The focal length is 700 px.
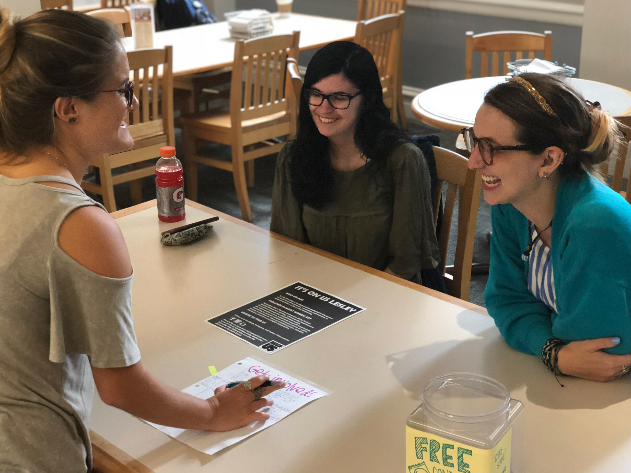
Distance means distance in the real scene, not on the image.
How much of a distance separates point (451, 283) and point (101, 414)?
45.2 inches

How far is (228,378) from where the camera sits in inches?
50.5

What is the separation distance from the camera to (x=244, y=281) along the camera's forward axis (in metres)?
1.65

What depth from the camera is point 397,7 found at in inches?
203

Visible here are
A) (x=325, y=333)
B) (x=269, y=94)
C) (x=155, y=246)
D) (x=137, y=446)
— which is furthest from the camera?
(x=269, y=94)

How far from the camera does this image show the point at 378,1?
17.3 feet

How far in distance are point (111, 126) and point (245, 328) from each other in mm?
561

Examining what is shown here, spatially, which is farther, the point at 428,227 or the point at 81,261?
the point at 428,227

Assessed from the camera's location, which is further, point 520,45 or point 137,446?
point 520,45

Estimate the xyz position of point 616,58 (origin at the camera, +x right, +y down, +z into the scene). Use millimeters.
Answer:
(1745, -1035, 4030)

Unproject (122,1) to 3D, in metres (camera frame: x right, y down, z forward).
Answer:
(-1.46, -1.78, 5.28)

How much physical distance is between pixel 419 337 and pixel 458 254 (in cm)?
56

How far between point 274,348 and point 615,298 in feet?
2.08

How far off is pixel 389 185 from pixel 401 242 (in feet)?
0.54

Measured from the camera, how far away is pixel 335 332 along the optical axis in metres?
1.43

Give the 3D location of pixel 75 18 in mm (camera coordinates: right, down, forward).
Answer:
(-335, -304, 976)

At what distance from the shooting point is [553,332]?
4.17ft

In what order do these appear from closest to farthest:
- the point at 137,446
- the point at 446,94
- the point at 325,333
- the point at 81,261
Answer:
the point at 81,261, the point at 137,446, the point at 325,333, the point at 446,94

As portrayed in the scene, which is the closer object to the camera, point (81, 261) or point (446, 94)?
point (81, 261)

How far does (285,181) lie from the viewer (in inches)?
78.8

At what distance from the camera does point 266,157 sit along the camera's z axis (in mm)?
4803

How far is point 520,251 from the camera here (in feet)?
4.64

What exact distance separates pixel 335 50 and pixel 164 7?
3754 mm
